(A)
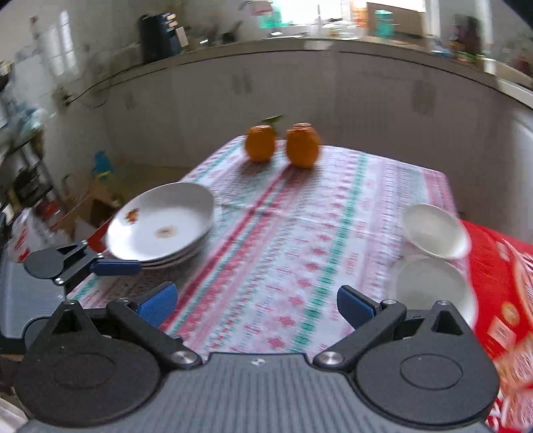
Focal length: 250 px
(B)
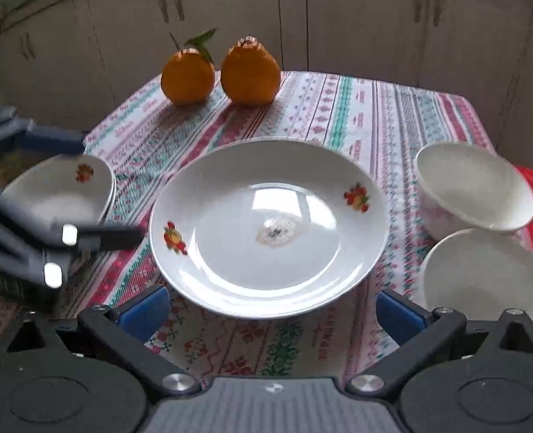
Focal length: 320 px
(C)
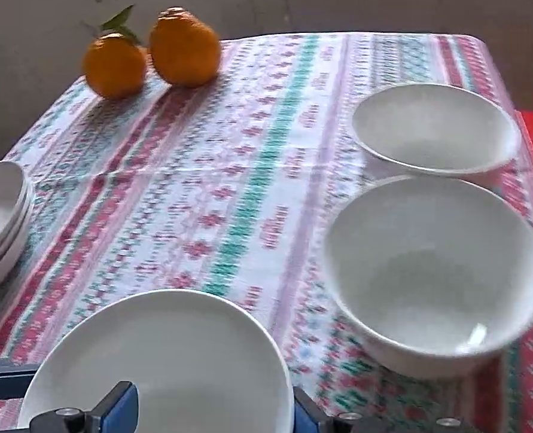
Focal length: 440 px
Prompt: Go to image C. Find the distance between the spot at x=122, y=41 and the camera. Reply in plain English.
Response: Roughly 47.5 cm from the viewpoint.

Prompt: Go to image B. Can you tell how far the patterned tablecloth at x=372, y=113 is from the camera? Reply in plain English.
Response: About 41.7 cm from the camera.

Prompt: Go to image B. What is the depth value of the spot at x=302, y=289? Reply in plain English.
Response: Depth: 22.0 cm.

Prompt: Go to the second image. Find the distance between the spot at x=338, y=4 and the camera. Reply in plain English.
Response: Its depth is about 81.5 cm.

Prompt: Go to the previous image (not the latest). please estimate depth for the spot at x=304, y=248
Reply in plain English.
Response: I'd say 25.2 cm.

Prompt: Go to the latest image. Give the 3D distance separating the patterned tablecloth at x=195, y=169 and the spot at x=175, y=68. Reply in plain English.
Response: Straight line: 15.8 cm.

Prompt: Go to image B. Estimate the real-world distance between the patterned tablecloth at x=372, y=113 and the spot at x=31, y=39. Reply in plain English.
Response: roughly 151.9 cm

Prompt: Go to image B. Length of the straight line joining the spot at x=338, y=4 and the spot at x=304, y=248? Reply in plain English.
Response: The distance is about 89.9 cm.

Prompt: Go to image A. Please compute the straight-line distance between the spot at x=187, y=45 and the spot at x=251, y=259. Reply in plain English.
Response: Looks like 143.8 cm.

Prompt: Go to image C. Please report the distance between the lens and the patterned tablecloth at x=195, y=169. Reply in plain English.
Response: Roughly 36.5 cm.

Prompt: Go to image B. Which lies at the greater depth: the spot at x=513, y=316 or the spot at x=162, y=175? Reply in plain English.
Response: I think the spot at x=162, y=175.

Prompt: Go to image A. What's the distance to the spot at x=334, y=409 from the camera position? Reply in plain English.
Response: The depth is 4.0 cm.

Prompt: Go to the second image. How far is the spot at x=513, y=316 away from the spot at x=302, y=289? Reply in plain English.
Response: Best guess: 15.6 cm.

